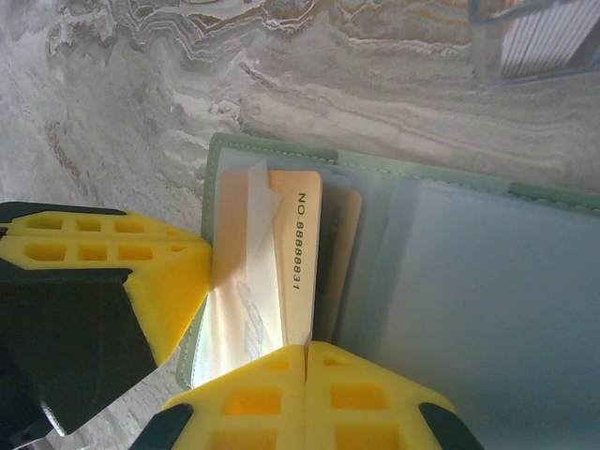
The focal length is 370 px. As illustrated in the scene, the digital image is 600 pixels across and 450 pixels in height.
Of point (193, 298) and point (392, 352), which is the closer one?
point (392, 352)

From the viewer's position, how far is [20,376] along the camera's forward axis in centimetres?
9.7

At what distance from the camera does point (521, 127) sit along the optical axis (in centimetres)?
8.0

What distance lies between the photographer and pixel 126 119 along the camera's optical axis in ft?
0.61

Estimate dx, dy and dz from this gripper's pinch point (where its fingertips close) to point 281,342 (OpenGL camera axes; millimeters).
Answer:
(-7, 3, -9)

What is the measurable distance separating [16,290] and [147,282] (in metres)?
0.03

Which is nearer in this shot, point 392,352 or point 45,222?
point 392,352

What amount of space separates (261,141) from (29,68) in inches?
10.27

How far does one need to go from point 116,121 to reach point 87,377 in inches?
5.43

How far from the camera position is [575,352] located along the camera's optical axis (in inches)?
2.92

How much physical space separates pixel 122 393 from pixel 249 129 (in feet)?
0.32

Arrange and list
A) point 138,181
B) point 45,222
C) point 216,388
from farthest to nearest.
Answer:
1. point 138,181
2. point 45,222
3. point 216,388

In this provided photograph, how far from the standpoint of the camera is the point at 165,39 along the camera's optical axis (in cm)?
16.6

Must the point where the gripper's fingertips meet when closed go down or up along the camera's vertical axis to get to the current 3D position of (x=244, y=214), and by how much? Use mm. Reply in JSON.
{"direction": "up", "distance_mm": 39}

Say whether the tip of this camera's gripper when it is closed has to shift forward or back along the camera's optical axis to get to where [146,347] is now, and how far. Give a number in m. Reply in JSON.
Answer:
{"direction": "forward", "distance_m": 0.018}

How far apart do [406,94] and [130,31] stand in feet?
0.52

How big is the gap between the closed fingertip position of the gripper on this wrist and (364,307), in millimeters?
23

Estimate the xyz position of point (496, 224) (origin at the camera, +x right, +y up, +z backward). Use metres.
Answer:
(0.045, 0.000, -0.083)

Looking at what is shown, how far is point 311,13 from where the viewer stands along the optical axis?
0.378ft

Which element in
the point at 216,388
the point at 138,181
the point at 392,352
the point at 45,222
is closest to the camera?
the point at 216,388

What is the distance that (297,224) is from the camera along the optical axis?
96 millimetres

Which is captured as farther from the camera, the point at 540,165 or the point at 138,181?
the point at 138,181

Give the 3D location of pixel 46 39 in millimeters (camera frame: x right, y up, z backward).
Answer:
(-180, 132, -257)

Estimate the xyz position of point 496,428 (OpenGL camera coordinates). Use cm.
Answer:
(4.4, -4.6, -8.2)

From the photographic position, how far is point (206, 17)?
0.15 m

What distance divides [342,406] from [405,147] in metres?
0.06

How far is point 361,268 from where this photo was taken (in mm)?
104
